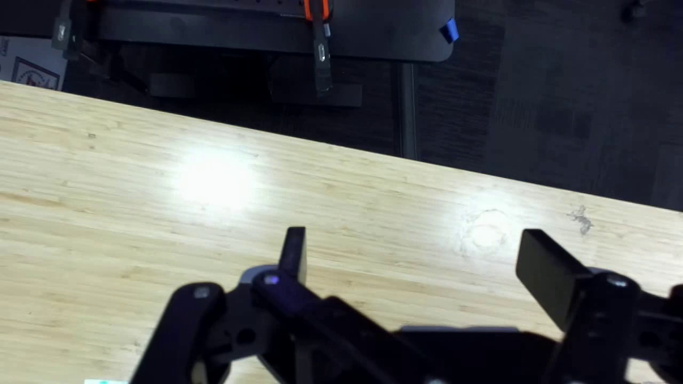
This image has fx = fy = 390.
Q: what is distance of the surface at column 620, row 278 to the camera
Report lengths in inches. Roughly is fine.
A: Its depth is about 5 inches.
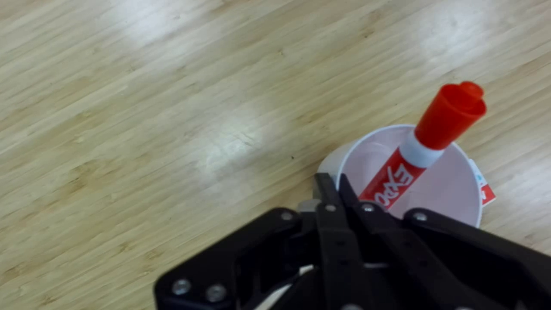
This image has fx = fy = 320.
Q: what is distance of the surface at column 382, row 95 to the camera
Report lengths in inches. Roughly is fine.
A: Its depth is about 10 inches.
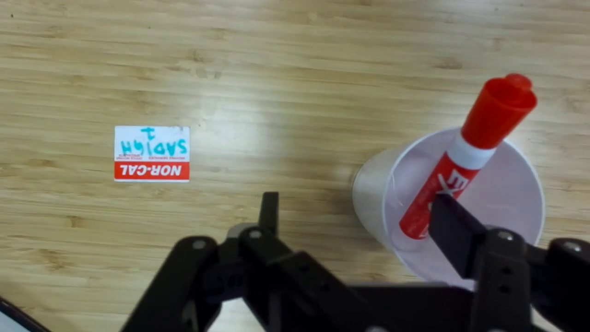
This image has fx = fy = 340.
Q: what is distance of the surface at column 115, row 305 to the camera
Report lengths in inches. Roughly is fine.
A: Its depth is about 9 inches.
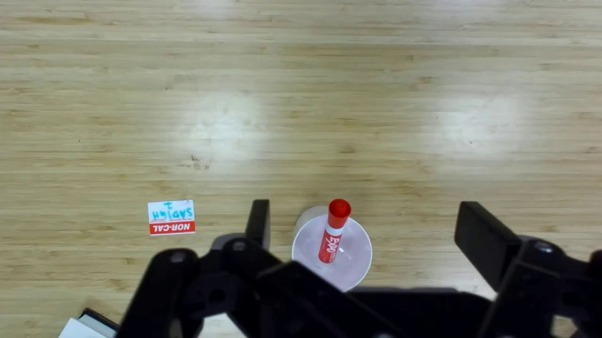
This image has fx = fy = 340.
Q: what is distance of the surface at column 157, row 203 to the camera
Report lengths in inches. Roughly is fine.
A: Its depth is about 15 inches.
